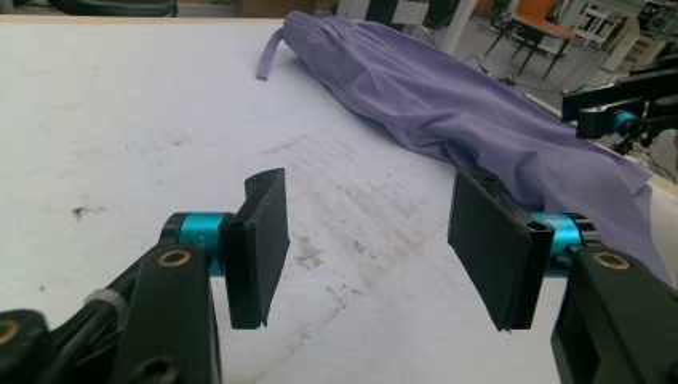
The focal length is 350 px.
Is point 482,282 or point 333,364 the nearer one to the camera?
point 482,282

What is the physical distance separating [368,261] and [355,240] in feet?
0.051

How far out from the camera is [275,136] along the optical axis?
26.7 cm

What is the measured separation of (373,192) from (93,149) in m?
0.178

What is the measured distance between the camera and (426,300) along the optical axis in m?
0.186

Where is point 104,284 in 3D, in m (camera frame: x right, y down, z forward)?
(-0.101, 0.040, 0.149)

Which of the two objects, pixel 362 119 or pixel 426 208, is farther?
pixel 362 119

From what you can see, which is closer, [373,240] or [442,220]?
[373,240]

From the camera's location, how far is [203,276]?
6.3 cm

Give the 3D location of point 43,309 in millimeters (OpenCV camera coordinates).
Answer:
(-116, 46, 135)

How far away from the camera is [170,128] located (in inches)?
9.47

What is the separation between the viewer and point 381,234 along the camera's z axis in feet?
0.709

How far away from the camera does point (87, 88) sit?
252 mm

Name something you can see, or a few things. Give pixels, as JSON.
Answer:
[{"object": "garment", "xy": [448, 104]}]

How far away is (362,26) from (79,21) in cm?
28.5

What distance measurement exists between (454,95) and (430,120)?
7.9 cm

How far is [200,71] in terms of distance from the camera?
0.316 meters

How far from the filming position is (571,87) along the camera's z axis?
3.122m
